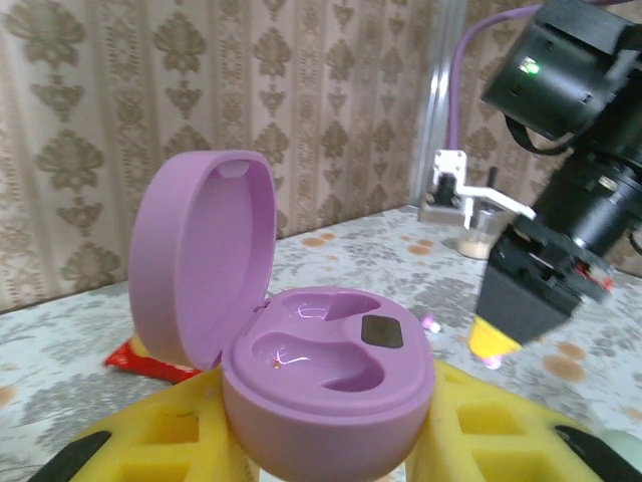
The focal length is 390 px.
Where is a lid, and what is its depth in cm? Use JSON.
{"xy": [204, 238], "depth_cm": 8.1}
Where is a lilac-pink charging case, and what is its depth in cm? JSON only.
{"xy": [328, 369], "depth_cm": 7.1}
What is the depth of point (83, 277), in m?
0.495
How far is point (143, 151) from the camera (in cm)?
49.7
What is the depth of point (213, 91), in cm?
53.5
